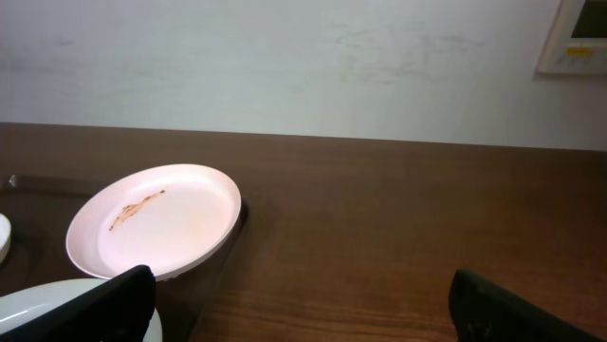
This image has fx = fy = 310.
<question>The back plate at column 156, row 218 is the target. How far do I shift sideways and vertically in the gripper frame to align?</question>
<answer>17.8 cm to the left and 14.0 cm down</answer>
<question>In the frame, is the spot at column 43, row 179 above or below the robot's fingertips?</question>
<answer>above</answer>
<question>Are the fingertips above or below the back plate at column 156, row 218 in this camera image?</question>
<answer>below</answer>
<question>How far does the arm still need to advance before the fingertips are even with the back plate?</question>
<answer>approximately 24.4 cm</answer>
